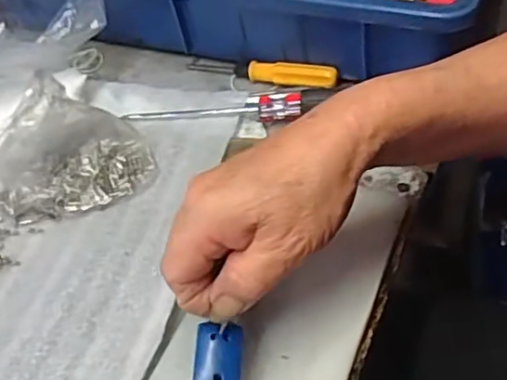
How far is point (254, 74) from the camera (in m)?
0.453
